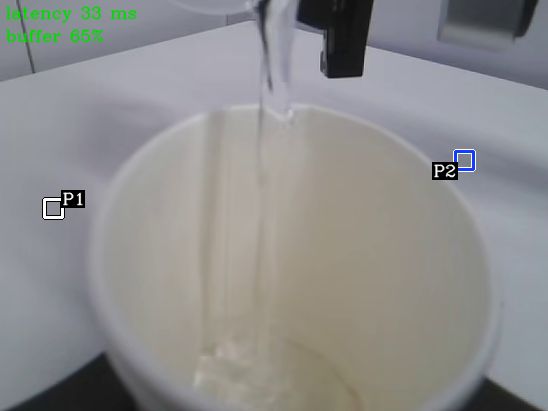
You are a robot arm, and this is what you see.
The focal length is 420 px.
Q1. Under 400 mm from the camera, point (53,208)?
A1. yep

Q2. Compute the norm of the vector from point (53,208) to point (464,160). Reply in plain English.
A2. That's roughly 293 mm.

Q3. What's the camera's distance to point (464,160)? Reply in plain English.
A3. 336 mm, roughly.

